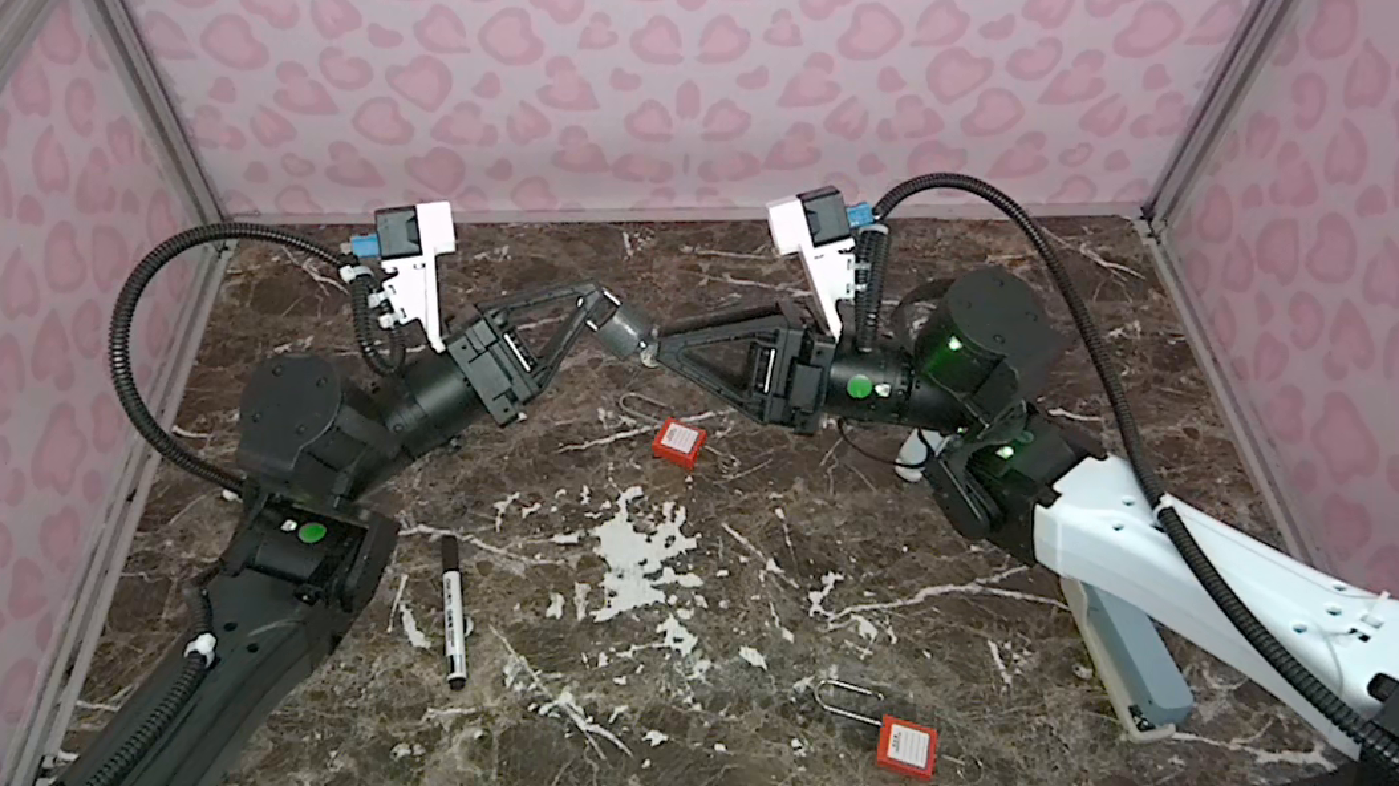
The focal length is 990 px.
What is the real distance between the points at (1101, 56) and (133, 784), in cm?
110.2
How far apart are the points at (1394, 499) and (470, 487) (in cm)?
86.9
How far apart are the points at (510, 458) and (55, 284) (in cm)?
47.2
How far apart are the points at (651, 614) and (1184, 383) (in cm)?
62.9
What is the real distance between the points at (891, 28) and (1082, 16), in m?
0.201
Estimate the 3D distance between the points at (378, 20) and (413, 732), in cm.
70.5
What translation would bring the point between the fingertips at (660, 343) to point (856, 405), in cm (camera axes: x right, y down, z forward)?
12.2, 3.8, -1.9
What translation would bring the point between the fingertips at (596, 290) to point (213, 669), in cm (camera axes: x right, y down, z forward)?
-18.6, 19.2, -14.6
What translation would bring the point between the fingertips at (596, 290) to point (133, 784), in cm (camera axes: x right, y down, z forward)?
-20.0, 22.4, -19.6
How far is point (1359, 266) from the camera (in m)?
0.955
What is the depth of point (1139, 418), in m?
1.042
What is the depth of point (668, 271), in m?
1.179
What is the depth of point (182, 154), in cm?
116.1
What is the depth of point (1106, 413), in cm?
104.4
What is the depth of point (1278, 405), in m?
1.071
